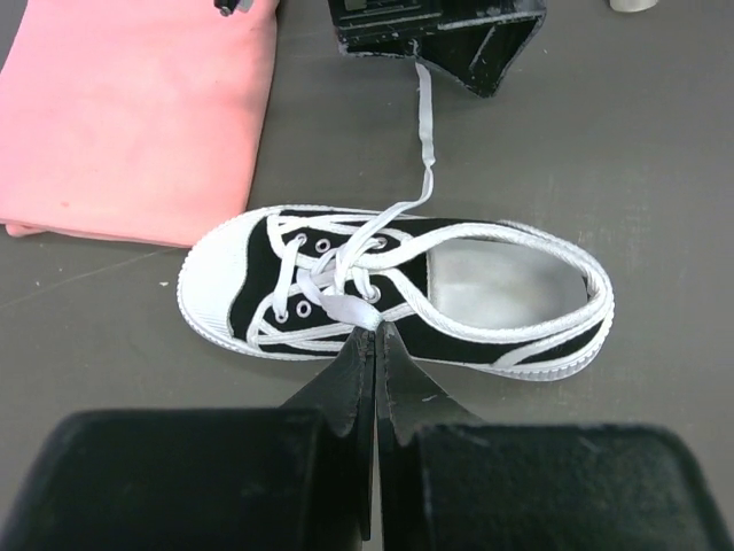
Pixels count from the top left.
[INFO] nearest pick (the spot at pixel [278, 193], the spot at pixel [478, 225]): spot at pixel [478, 225]
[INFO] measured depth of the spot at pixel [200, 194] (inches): 12.1
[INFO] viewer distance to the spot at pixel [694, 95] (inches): 10.9
